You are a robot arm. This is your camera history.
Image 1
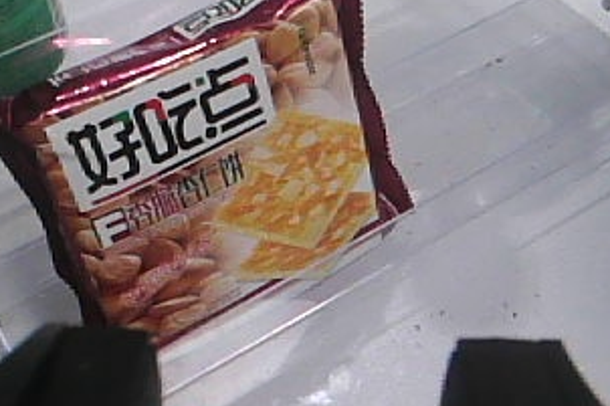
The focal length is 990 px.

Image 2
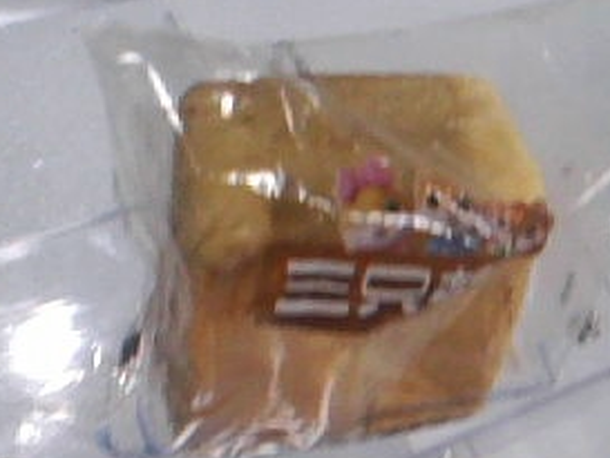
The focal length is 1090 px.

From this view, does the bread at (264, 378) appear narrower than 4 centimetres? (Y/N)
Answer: N
